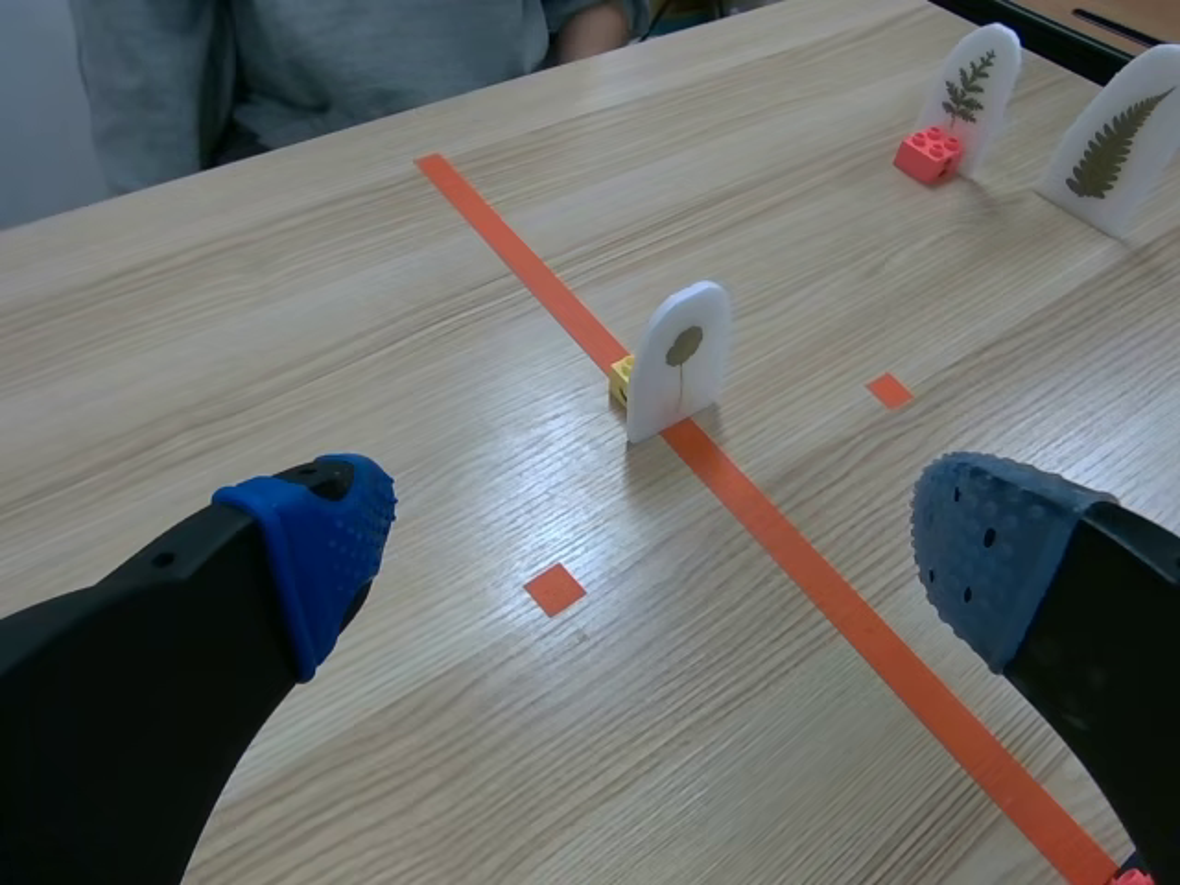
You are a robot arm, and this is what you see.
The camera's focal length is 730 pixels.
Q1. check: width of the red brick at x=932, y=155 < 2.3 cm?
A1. No

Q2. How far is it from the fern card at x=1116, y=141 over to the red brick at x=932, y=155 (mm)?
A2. It comes to 102 mm.

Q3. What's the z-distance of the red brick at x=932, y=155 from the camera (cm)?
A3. Depth: 48.0 cm.

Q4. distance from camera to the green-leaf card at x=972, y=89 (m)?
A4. Around 0.461 m.

